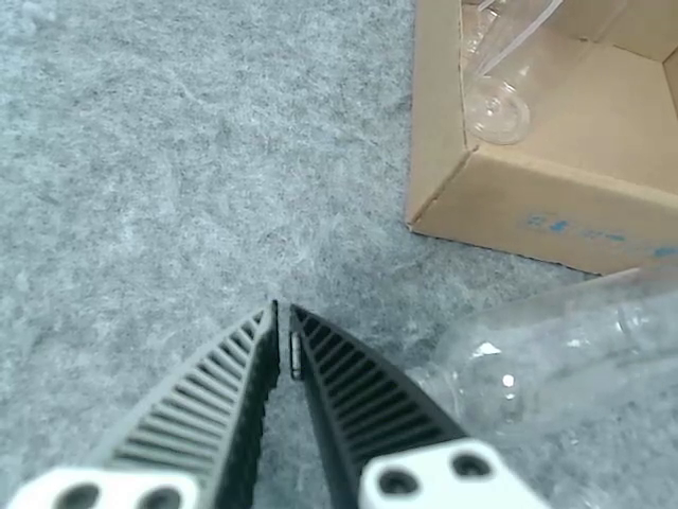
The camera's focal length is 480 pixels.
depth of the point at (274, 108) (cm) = 20.1
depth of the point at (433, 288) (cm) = 18.1
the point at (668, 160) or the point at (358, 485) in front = point at (358, 485)
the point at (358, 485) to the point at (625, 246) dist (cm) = 15.0
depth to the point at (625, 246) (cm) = 17.8
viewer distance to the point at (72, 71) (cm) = 18.6
